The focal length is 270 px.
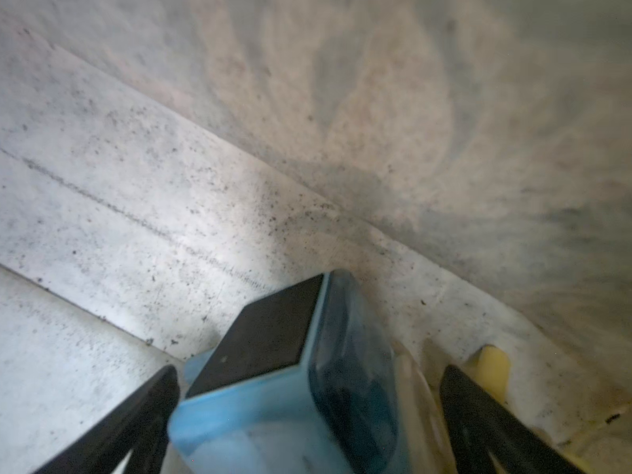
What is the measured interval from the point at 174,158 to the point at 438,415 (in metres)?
0.139

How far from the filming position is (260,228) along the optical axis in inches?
4.47

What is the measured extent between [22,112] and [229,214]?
0.095 m

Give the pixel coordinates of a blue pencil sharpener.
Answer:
[286, 394]

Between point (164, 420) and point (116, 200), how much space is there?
0.275ft

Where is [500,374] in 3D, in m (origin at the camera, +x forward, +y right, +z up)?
(0.111, 0.073, -0.051)

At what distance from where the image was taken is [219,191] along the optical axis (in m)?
0.112

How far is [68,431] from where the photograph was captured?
0.104m

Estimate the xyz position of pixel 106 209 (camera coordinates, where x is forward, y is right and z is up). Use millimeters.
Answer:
(111, -91, 11)

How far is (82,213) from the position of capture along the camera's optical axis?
111 millimetres

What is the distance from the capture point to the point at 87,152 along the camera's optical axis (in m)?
0.109

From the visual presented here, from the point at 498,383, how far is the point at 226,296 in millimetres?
115

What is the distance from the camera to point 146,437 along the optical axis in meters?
0.080

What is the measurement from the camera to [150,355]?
0.378 ft

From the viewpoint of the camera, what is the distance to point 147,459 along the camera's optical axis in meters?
0.080
